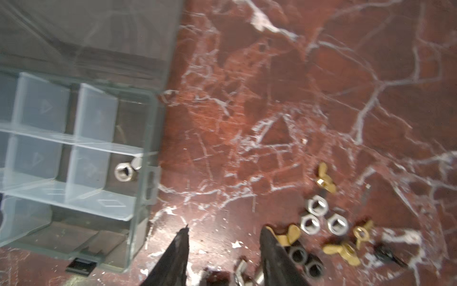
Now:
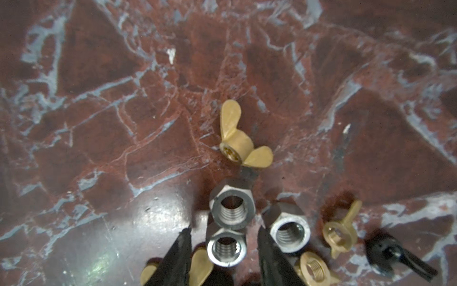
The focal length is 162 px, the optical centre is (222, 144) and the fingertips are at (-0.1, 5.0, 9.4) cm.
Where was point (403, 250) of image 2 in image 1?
[393, 254]
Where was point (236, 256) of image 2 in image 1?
[314, 229]
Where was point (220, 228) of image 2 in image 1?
[309, 214]
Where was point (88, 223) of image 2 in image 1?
[247, 197]
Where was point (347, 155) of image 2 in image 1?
[368, 198]
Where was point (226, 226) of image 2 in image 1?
[313, 214]
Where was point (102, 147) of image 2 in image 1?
[266, 166]
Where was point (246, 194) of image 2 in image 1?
[325, 202]
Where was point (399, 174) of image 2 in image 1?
[391, 214]
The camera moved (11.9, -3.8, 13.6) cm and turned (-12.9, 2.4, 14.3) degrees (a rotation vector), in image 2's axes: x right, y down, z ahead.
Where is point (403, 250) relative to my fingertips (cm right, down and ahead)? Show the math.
Same point in image 1: (393, 254)
Lens distortion: small
With the camera's turn undone = (393, 254) rotated by (12.9, -2.4, -14.3) degrees = (380, 167)
Parallax in y = 167 - 250 = -83 px
Pixels from centre = 167 - 144 = 23 px
Depth = (focal length × move down - pixels from centre × move ahead) / parallax = (162 × (-3.8) - 23 × 13.6) / (-83) = (-615.6 - 312.8) / (-83) = -928.4 / (-83) = 11.2 cm
Right of the camera ≈ 12.6 cm
Down from the camera ≈ 6.9 cm
Offset = (right, down, depth) - fingertips = (12.6, 6.9, 11.2) - (-0.1, 5.0, 9.4) = (12.7, 1.9, 1.8) cm
Would closing now pinch that exact spot? no
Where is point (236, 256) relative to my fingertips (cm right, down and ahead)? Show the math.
Same point in image 1: (314, 229)
Lens distortion: small
With the camera's turn undone = (314, 229) rotated by (12.9, -2.4, -14.3) degrees = (311, 164)
Parallax in y = 164 - 256 = -92 px
Pixels from centre = 164 - 144 = 20 px
Depth = (focal length × move down - pixels from centre × move ahead) / parallax = (162 × (-3.8) - 20 × 13.6) / (-92) = (-615.6 - 272) / (-92) = -887.6 / (-92) = 9.6 cm
Right of the camera ≈ 0.8 cm
Down from the camera ≈ 6.3 cm
Offset = (right, down, depth) - fingertips = (0.8, 6.3, 9.6) - (-0.1, 5.0, 9.4) = (0.9, 1.3, 0.2) cm
Would closing now pinch that exact spot? maybe
